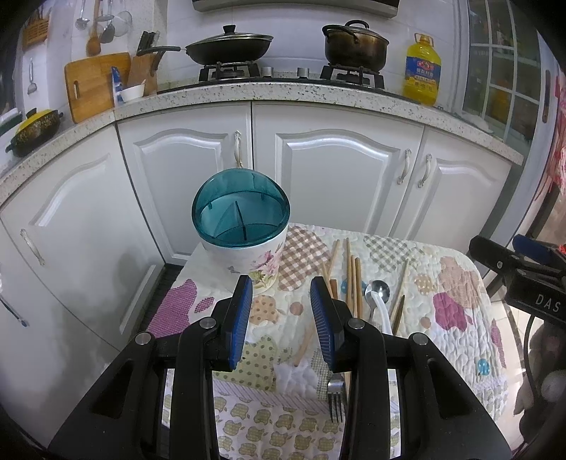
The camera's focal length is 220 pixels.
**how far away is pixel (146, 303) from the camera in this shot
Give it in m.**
roughly 0.744 m

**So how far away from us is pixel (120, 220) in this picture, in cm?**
roughly 59.1 cm

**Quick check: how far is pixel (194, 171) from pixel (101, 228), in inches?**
roughly 13.7 in

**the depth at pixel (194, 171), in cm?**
roughly 58.4 cm

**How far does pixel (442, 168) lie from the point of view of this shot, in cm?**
roughly 48.4 cm

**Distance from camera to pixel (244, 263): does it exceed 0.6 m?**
nope

